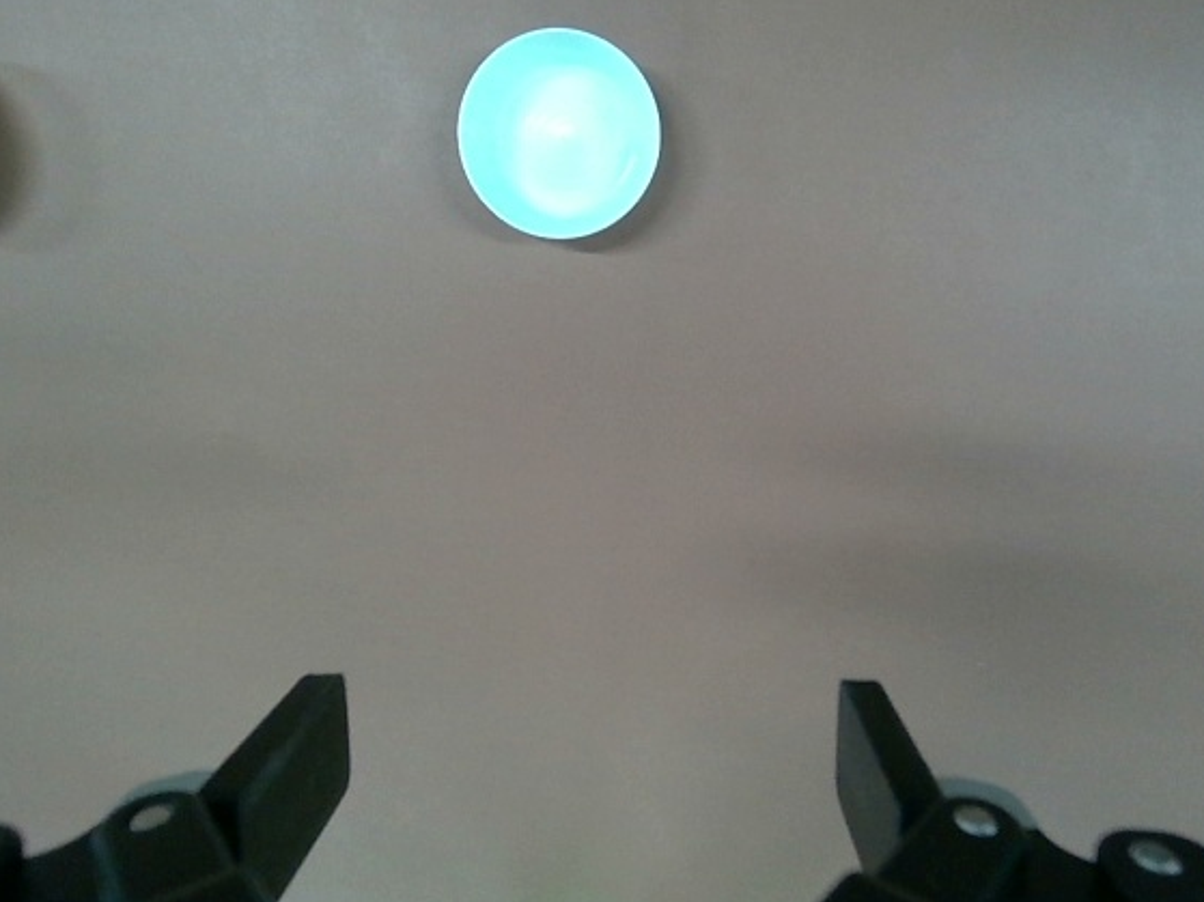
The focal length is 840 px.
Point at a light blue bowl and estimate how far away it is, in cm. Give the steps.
Location: (556, 110)
Edges: (558, 29), (558, 237)
Size in pixels = 237 - 29 = 208 px
Physical size ≈ 12.2 cm
Depth = focal length * physical size / size in pixels = 840 * 12.2 / 208 = 49.3 cm
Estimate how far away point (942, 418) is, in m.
0.563
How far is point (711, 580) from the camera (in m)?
0.588
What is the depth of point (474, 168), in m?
0.505
